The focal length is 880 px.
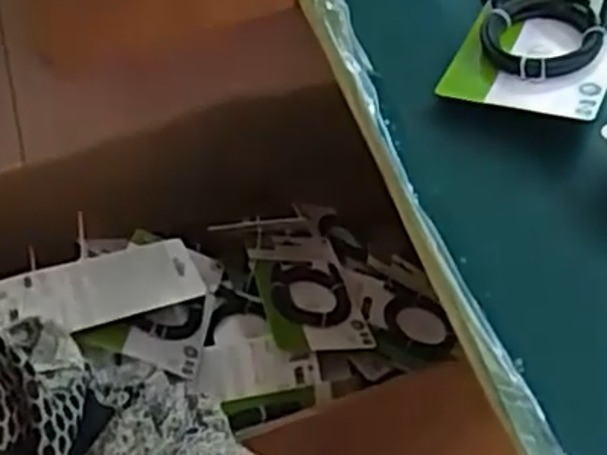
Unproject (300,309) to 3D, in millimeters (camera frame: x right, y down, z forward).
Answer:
(1, 80, 877)

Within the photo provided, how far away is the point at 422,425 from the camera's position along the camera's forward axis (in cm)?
72.3

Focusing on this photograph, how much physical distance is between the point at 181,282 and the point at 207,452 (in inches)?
19.76

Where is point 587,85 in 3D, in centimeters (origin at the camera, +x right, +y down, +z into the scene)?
(17.5, -8.7, 51.7)

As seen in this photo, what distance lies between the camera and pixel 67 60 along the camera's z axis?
5.614ft

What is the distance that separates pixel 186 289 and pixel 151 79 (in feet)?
3.183

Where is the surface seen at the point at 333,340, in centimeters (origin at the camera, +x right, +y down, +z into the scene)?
(3.3, 10.9, 85.9)

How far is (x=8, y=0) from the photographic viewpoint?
1.649 metres

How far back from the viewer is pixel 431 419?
0.720 metres

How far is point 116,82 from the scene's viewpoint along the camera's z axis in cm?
172.4

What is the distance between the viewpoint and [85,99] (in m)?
1.750

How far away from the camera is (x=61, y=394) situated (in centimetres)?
33.4

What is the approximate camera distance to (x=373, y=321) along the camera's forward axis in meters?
0.914

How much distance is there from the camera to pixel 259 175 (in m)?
0.886

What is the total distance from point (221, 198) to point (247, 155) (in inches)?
2.41
